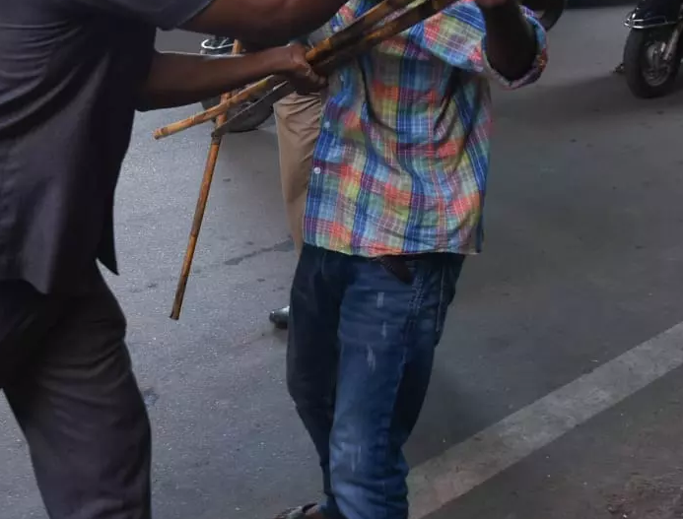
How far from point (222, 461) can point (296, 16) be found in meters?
1.75

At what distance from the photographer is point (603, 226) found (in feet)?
18.6

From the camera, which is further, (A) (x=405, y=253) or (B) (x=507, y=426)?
(B) (x=507, y=426)

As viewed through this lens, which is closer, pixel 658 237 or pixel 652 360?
pixel 652 360

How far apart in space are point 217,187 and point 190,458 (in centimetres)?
251

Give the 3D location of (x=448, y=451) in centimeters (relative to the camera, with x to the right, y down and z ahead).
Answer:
(31, 55, 378)

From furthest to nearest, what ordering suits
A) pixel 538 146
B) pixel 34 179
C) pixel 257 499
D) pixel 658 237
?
pixel 538 146 > pixel 658 237 > pixel 257 499 > pixel 34 179

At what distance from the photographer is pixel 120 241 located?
5.42 metres

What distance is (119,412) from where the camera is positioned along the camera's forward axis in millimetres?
2479

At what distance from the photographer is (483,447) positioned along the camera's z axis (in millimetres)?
3797

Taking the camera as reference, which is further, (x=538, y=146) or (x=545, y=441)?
(x=538, y=146)

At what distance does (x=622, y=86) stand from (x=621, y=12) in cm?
275

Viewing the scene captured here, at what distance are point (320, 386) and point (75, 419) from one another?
2.02 feet

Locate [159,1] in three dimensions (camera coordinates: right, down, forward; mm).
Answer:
(-307, -435, 2179)

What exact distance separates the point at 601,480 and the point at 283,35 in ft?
6.07

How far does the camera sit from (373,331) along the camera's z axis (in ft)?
8.31

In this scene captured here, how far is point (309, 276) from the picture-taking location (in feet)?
8.90

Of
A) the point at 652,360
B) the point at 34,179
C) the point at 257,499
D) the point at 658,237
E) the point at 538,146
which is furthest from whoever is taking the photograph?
the point at 538,146

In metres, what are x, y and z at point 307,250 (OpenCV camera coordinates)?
(-0.07, -0.02, 2.72)

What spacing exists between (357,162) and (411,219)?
0.53ft

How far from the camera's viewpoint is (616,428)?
3.92 metres

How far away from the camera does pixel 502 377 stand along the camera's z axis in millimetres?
4243

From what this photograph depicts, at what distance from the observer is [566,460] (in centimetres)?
373
